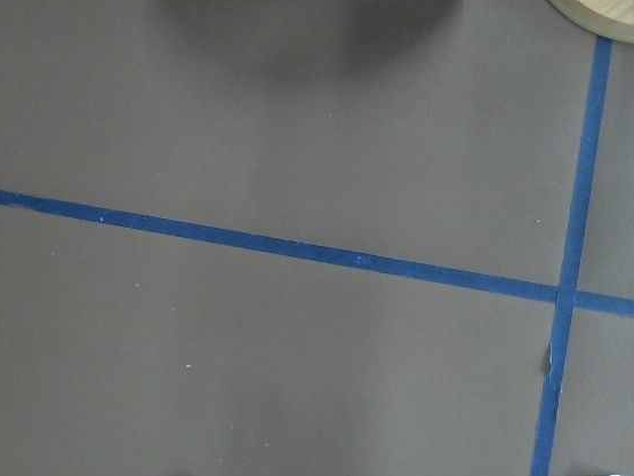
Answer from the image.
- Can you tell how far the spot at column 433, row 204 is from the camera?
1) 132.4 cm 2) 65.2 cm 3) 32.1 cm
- 3
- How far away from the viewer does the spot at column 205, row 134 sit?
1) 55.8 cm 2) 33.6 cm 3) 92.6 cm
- 2
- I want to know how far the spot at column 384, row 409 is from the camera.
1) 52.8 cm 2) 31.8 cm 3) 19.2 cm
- 2
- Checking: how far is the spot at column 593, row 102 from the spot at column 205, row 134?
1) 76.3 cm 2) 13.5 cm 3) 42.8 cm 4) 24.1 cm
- 4
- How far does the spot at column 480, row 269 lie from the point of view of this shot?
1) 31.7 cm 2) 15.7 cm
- 1
